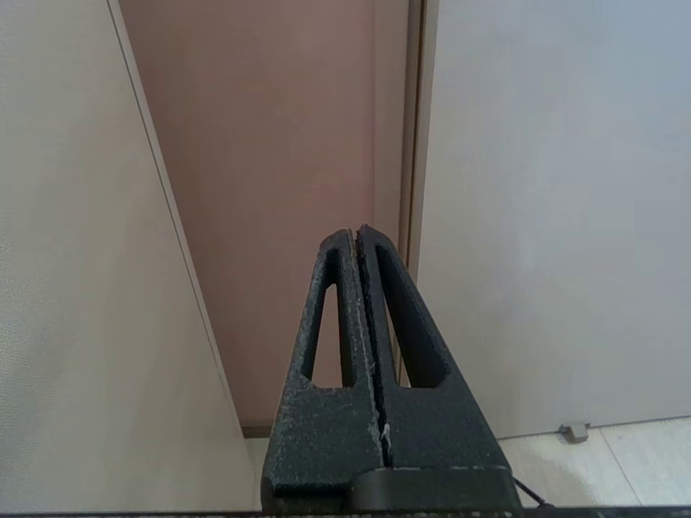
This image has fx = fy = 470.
What's the distance from my viewpoint to the point at x=15, y=297 in cm? Roughly is fine. 23 cm
In three-dimensional space, how far apart are the point at x=15, y=297 and the point at x=590, y=357 in cm? Roughly is fine. 80 cm
how far apart the point at x=156, y=281 and the point at x=520, y=214
(in cm) Roughly is fine. 43 cm
Give me the depth of the point at x=651, y=410. (in cm) Roughly is fine. 89 cm
Depth-wise, the point at x=590, y=357 or the point at x=38, y=65: which comes first? the point at x=38, y=65
